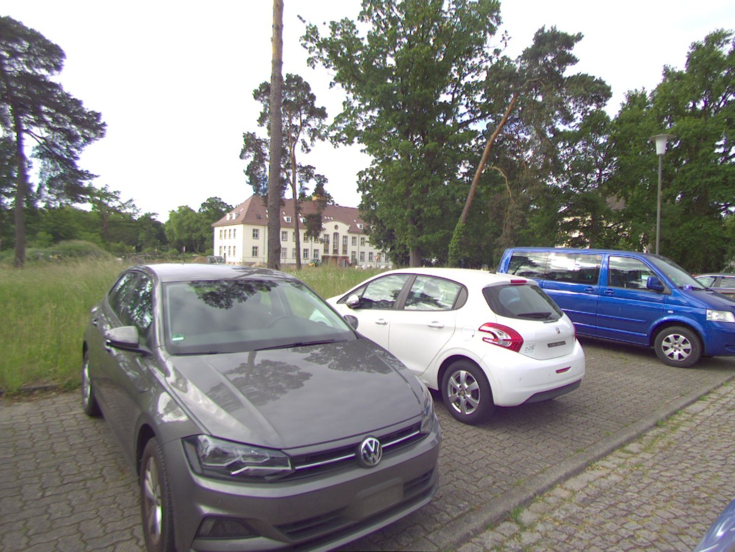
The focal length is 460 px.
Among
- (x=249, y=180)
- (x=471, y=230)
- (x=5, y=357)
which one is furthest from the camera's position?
(x=249, y=180)

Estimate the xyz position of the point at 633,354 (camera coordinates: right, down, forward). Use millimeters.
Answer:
(4925, 1399, 8287)

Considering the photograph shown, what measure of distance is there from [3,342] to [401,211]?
36.8 meters

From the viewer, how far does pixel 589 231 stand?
140 feet

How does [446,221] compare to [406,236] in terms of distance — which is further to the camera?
[406,236]

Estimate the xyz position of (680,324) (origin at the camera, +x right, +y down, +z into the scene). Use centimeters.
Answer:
(531, 79, 756)

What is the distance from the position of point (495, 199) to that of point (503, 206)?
102 cm

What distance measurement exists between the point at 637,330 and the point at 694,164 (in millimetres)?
49530

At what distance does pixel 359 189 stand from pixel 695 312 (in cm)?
6175

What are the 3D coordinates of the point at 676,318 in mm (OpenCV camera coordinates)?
(5331, 695, 7680)

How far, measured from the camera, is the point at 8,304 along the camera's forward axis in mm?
8287

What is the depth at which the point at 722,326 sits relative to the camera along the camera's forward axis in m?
7.13

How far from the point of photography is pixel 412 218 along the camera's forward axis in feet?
136

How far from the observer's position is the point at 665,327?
785 cm

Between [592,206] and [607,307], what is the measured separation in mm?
40753

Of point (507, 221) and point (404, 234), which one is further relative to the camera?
point (404, 234)

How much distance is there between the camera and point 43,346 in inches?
228

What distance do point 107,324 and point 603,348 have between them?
827 cm

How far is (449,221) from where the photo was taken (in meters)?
39.8

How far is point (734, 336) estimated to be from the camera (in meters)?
7.07

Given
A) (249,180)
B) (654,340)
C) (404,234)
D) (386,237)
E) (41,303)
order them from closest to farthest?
1. (654,340)
2. (41,303)
3. (404,234)
4. (249,180)
5. (386,237)

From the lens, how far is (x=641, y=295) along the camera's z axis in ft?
26.3
